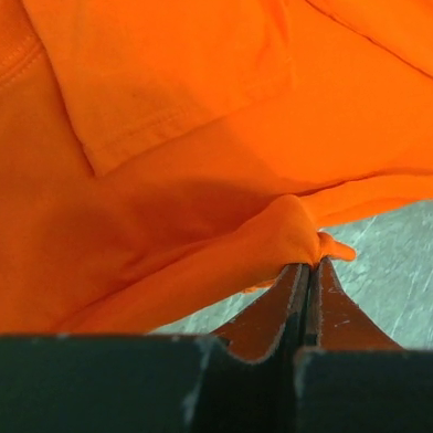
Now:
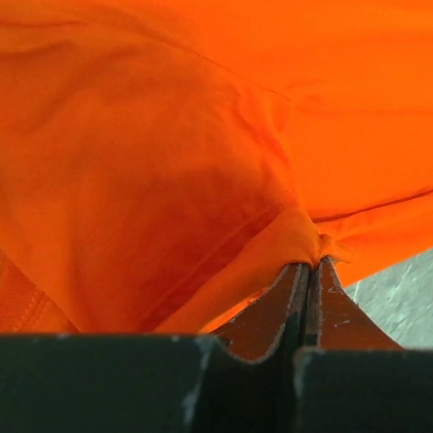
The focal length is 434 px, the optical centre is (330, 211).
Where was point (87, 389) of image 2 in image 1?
on the gripper
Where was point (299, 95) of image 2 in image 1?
out of view
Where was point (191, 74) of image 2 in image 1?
out of view
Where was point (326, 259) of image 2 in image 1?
on the gripper
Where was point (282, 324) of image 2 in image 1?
on the gripper
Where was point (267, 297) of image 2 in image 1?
on the gripper
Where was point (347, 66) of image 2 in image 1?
out of view
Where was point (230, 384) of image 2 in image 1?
on the gripper
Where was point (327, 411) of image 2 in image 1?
on the gripper
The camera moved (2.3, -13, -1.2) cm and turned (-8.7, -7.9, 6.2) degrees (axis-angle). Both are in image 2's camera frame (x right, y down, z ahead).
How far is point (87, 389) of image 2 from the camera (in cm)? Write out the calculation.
Same point in image 1: it moves with the camera, so can't triangulate
Estimated depth ≈ 3.1 cm
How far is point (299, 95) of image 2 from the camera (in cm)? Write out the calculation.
Same point in image 1: out of view, so can't triangulate
Estimated depth ≈ 27.9 cm
